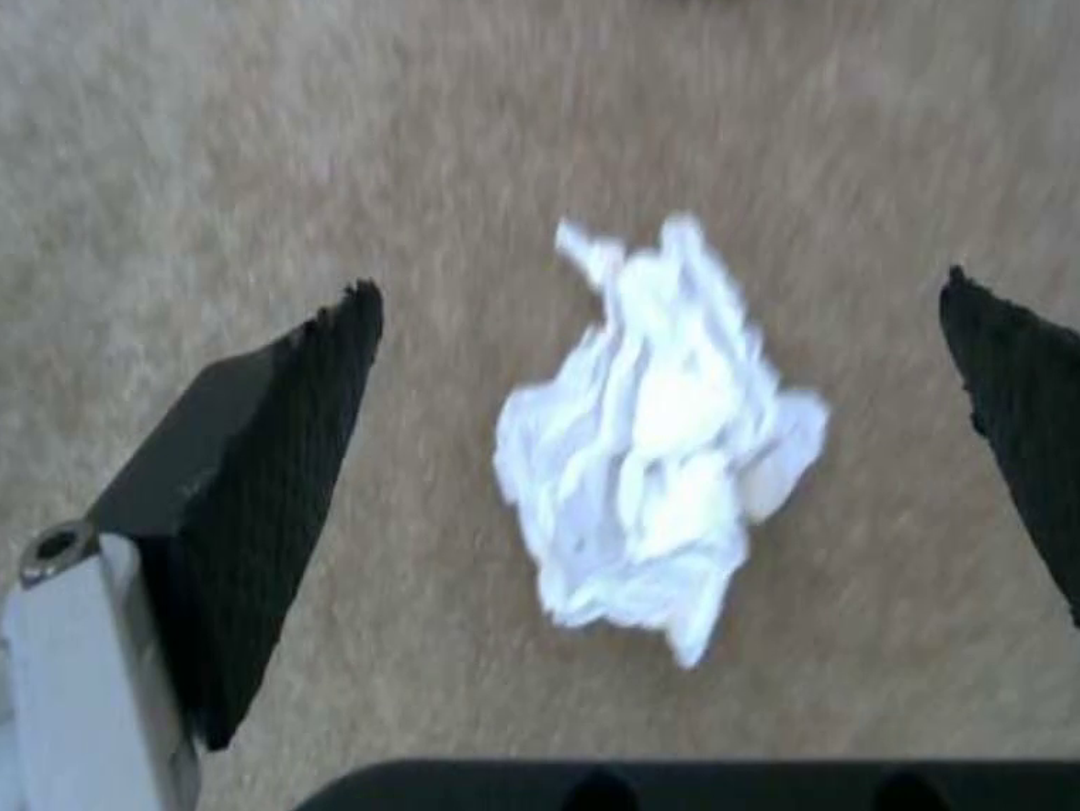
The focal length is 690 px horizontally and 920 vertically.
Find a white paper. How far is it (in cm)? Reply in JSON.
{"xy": [664, 443], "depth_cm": 22.6}
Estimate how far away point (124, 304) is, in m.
0.265
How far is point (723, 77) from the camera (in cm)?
29.6
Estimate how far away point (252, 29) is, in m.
0.306
